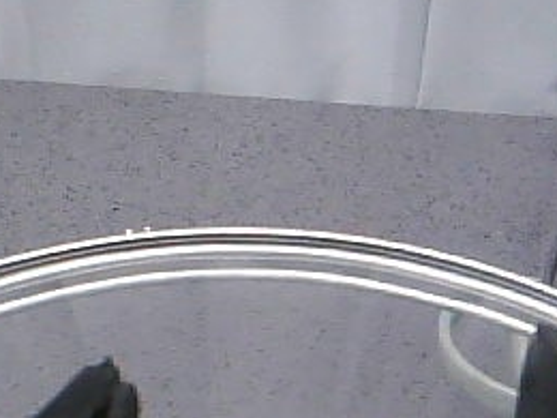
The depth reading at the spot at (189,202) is 671 mm.
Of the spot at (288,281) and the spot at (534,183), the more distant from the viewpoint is the spot at (534,183).
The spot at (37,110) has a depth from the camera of 762 mm.
